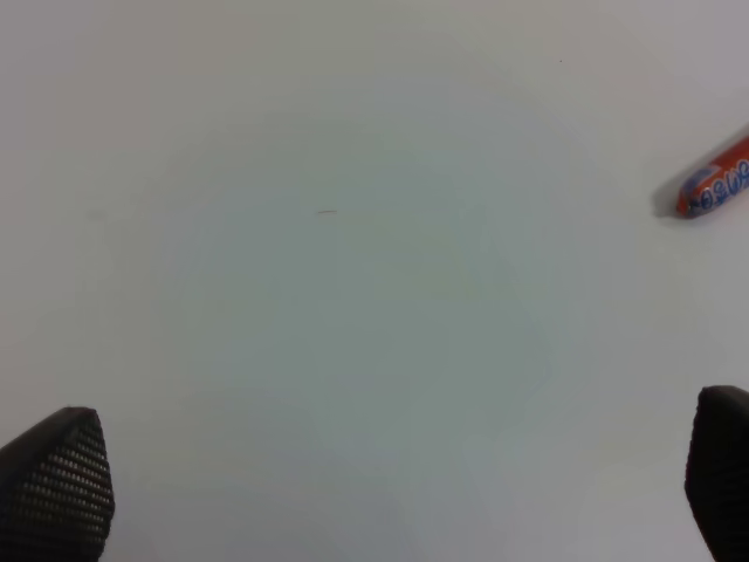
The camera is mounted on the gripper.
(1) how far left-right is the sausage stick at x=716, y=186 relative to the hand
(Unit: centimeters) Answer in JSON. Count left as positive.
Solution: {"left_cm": -20.8}
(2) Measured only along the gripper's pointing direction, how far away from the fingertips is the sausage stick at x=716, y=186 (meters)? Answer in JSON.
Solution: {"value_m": 0.327}
